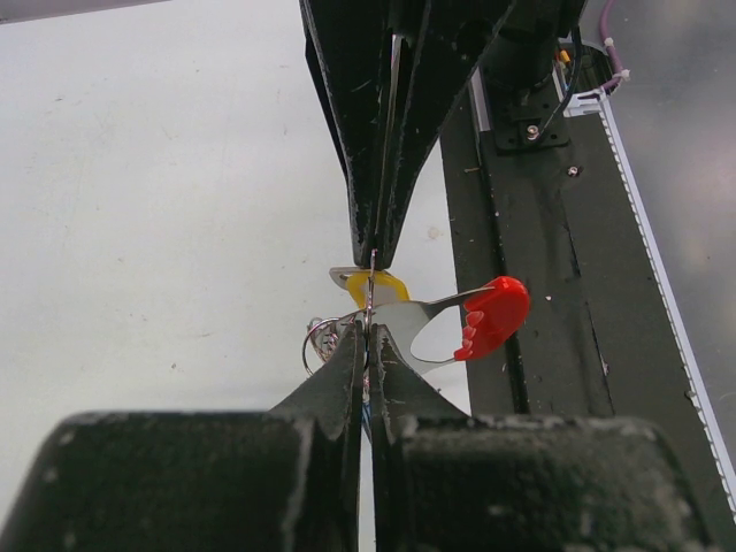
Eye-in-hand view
Camera distance of the spot at pixel 412,32?
102 mm
Between the spot at pixel 501,252 and the spot at pixel 343,301, how far is it?
146 mm
Does the camera see the spot at pixel 521,355 at a greater distance than the spot at pixel 293,282?
no
How far does the spot at pixel 427,133 lie from the point of view of this shot?
120 mm
Let me know the depth of the spot at pixel 501,252.
396 mm
Estimate the camera's range to the spot at pixel 391,291.
167 mm
Say the depth of the spot at pixel 343,301.
397 mm
